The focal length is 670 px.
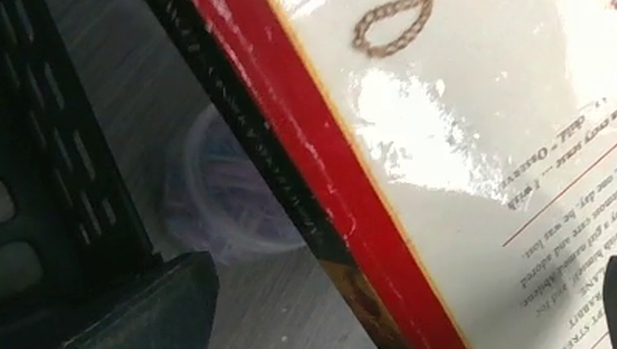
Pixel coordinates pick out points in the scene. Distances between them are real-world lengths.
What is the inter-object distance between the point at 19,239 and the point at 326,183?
6.78 inches

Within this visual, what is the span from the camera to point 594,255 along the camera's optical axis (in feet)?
0.47

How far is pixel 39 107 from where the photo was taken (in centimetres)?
22.3

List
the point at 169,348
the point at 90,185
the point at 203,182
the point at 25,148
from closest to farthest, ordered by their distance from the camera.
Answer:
the point at 169,348 < the point at 90,185 < the point at 203,182 < the point at 25,148

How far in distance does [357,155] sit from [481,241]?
0.113ft

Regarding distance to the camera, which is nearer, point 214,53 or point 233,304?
point 214,53

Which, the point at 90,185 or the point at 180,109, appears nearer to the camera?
the point at 90,185

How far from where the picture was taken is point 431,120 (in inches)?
4.64

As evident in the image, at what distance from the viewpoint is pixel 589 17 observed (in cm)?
12.9

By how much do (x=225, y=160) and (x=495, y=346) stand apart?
0.419 ft

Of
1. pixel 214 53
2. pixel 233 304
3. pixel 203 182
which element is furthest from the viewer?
pixel 233 304

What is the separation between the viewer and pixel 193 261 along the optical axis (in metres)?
0.14

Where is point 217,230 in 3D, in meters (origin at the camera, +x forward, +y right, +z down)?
(0.234, -0.030, 0.019)

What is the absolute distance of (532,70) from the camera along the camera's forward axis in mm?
126

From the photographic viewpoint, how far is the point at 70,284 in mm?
251

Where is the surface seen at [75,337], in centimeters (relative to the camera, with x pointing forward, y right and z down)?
(10.0, -3.2, 2.3)

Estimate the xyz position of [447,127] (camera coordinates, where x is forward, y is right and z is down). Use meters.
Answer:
(0.120, 0.025, -0.008)

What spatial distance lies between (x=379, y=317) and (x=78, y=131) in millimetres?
110

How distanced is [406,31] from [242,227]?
0.13 m

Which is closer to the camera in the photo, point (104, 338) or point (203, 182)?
point (104, 338)

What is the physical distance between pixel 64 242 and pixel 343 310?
4.55 inches

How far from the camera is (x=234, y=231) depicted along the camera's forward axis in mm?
233

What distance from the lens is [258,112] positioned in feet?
0.34
